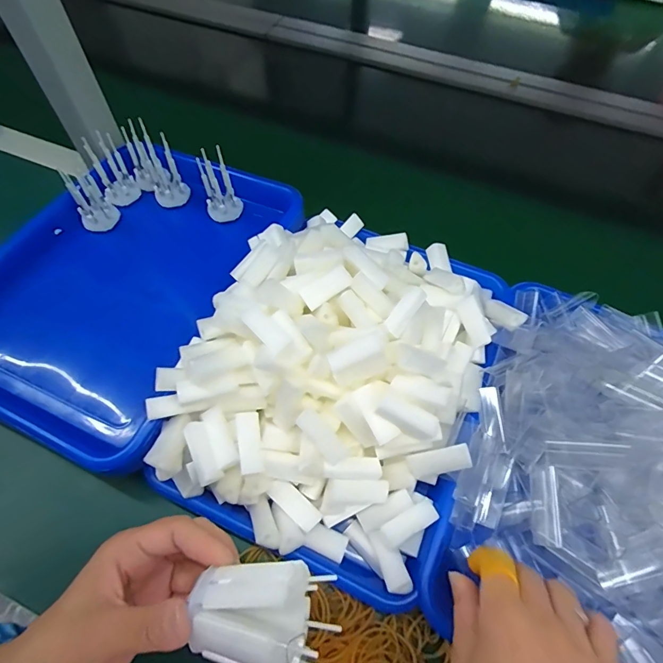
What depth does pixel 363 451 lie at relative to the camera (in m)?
0.342

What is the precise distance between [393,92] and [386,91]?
0.93 inches

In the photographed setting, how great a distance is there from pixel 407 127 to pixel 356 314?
4.036 ft

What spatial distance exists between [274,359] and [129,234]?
292mm

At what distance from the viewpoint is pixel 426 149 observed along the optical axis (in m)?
1.422

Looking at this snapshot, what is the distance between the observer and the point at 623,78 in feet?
4.976

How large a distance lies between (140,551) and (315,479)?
127 millimetres

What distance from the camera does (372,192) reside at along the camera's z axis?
0.673m

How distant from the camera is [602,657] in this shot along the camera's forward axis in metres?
0.226

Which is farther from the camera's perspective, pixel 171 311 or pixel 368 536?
pixel 171 311

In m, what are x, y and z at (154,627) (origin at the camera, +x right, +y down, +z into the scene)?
(-0.088, 0.147, 0.208)

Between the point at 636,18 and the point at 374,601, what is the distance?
1593 mm

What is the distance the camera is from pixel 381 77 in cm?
125.9

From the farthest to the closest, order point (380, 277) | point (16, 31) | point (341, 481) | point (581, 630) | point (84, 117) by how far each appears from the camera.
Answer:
point (84, 117)
point (16, 31)
point (380, 277)
point (341, 481)
point (581, 630)

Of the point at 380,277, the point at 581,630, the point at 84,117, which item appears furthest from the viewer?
the point at 84,117

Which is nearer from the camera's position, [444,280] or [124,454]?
[124,454]

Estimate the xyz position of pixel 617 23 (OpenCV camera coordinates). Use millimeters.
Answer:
(803, -865, 1177)

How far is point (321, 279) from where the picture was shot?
1.190 feet

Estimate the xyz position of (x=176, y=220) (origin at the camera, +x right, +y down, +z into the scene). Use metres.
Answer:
(-0.181, -0.130, 0.489)

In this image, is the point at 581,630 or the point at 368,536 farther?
the point at 368,536

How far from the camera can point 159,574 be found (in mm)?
264

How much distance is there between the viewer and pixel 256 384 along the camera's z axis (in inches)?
13.46

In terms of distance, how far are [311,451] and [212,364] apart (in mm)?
100
